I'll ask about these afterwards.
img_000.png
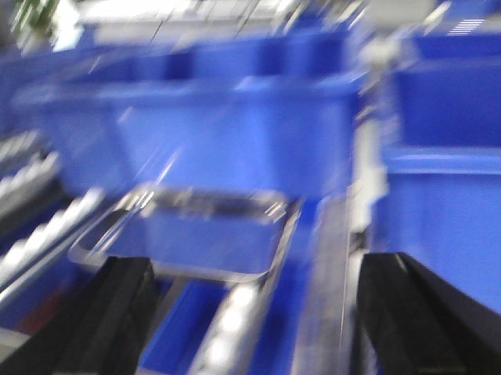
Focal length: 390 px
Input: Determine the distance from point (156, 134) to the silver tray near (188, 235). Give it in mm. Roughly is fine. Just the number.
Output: 147
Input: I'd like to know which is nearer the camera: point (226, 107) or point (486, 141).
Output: point (226, 107)
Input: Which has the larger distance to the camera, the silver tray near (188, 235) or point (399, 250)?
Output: silver tray near (188, 235)
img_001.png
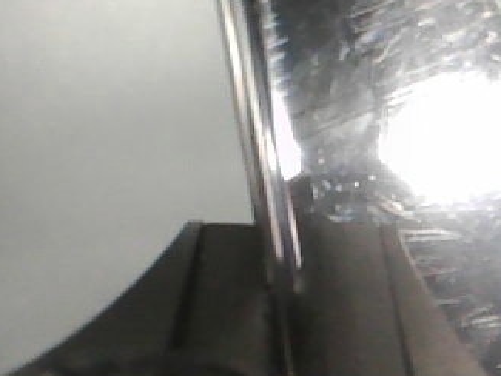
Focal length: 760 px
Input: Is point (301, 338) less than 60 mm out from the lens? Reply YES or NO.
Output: NO
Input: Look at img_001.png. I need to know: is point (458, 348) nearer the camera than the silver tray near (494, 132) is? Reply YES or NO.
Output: YES
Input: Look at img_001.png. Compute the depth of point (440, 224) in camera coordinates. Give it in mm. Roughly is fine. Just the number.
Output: 171
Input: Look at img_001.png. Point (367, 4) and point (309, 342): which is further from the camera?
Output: point (367, 4)
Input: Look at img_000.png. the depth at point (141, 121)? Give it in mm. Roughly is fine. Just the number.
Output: 533
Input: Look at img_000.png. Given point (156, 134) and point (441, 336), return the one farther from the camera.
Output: point (156, 134)
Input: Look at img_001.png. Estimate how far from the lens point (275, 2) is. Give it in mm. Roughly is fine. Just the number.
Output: 155
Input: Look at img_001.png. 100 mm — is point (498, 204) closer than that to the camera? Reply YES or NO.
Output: NO
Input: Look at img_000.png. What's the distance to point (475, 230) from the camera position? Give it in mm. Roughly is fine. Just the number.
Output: 316
